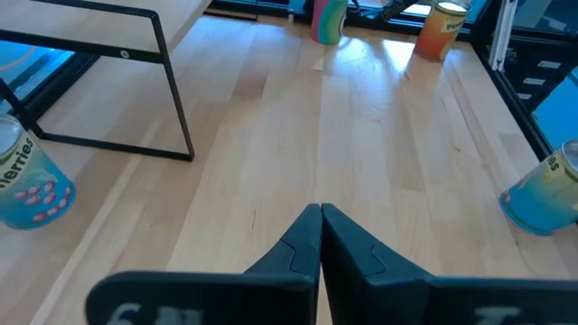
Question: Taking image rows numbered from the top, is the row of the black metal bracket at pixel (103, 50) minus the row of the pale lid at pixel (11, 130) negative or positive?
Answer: Negative.

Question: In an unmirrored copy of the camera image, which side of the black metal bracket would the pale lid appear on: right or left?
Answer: Left.

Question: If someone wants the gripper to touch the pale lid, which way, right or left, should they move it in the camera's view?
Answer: Left.

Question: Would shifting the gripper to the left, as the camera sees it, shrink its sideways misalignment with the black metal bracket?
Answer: Yes.

